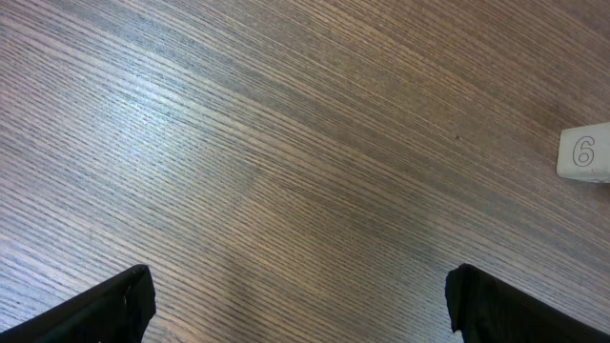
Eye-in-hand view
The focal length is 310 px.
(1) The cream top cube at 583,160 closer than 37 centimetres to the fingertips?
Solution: Yes
